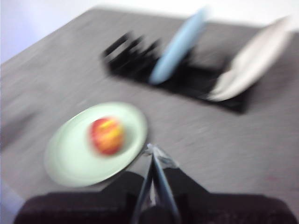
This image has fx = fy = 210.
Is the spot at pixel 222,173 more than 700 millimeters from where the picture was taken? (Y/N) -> N
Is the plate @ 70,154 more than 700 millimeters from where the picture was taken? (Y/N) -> N
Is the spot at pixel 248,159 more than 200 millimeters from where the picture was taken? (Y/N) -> Y
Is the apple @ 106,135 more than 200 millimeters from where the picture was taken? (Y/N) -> Y
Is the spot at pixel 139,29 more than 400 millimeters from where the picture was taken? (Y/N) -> Y
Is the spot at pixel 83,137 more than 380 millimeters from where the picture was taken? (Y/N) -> Y
